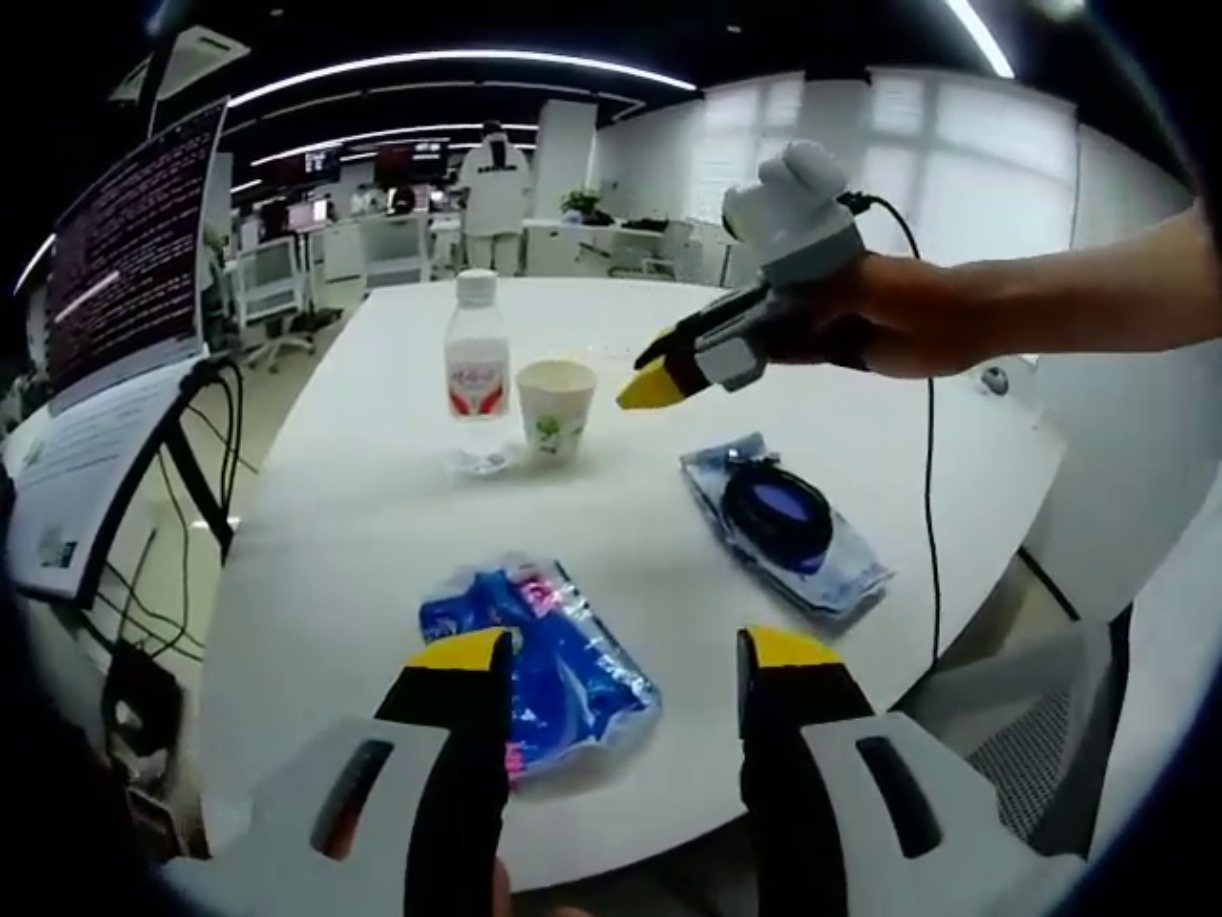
If the paper cup located at (554, 438) gets picked up only if it is not closer to the camera than the blue wipes packet located at (583, 696), does the paper cup located at (554, 438) get picked up?
Answer: Yes.
Sorting objects by depth in ascending order, with depth measured from the camera, which comes last, the blue wipes packet located at (583, 696) or the paper cup located at (554, 438)?
Answer: The paper cup.
